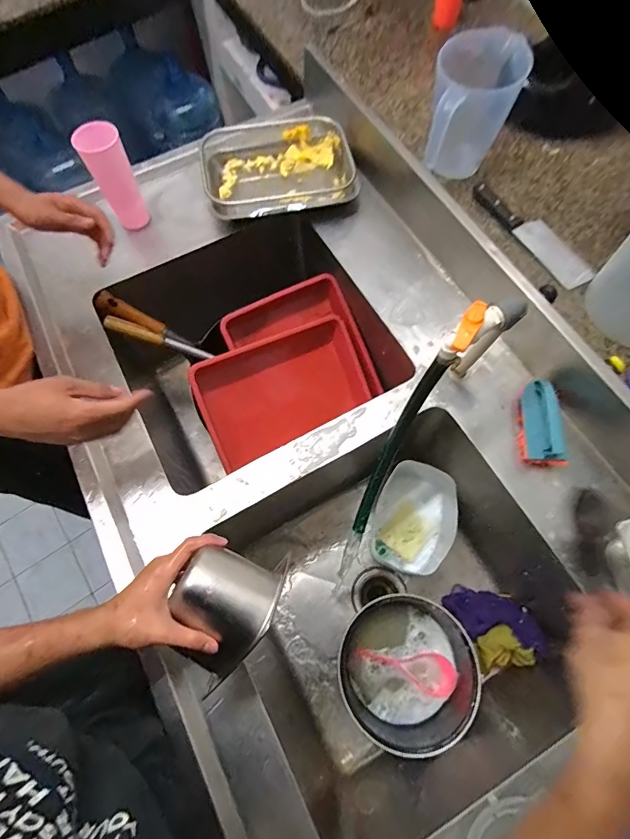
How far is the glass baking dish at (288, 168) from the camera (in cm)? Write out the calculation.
Edge pixels: (202, 180), (353, 157)
Actual span parallel to the image plane ~ 30.6 cm
Span in pixels = sqrt((353 - 202)**2 + (180 - 157)**2) = 153 px
Focal length ~ 410 px
Depth = focal length * actual span / span in pixels = 410 * 30.6 / 153 = 82.0 cm
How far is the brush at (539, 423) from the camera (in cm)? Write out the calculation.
Edge pixels: (534, 379), (546, 467)
Actual span parallel to the image plane ~ 13.7 cm
Span in pixels = sqrt((546 - 534)**2 + (467 - 379)**2) = 89 px
Depth = focal length * actual span / span in pixels = 410 * 13.7 / 89 = 63.1 cm
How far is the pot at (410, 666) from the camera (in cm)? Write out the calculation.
Edge pixels: (410, 594), (410, 759)
Actual span parallel to the image plane ~ 30.4 cm
Span in pixels = 759 - 594 = 165 px
Depth = focal length * actual span / span in pixels = 410 * 30.4 / 165 = 75.5 cm
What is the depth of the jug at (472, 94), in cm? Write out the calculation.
Edge pixels: (507, 27), (429, 169)
Actual span parallel to the image plane ~ 29.5 cm
Span in pixels = sqrt((507 - 429)**2 + (169 - 27)**2) = 162 px
Depth = focal length * actual span / span in pixels = 410 * 29.5 / 162 = 74.7 cm
